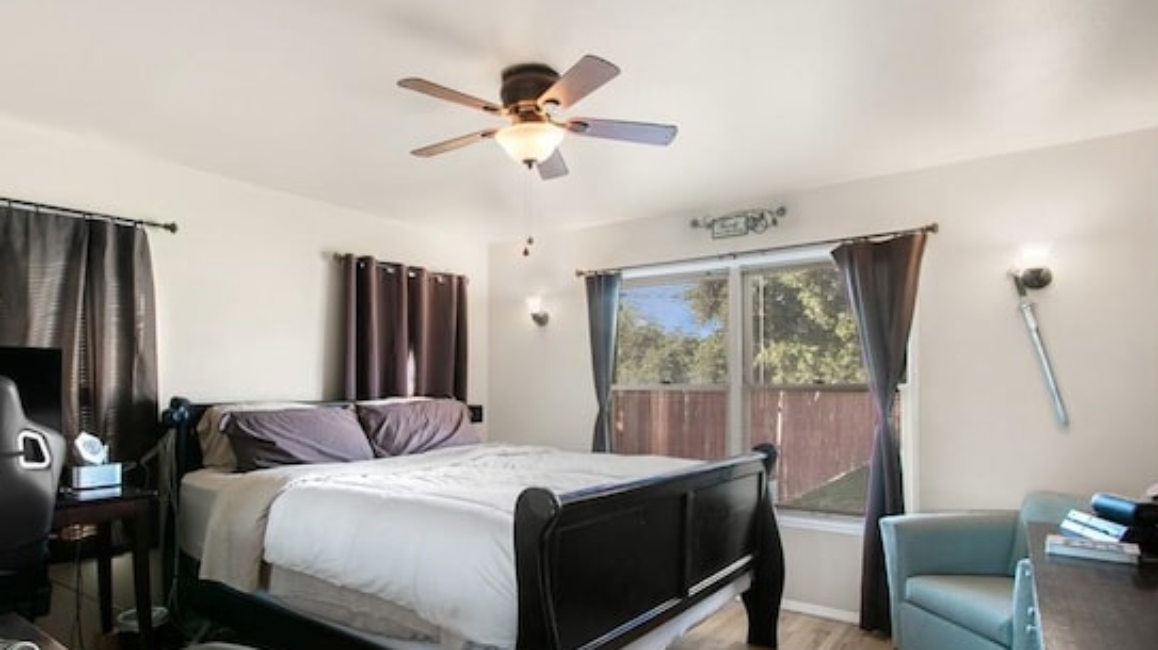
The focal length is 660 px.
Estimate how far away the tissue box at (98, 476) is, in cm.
277.1
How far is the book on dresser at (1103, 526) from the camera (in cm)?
185.3
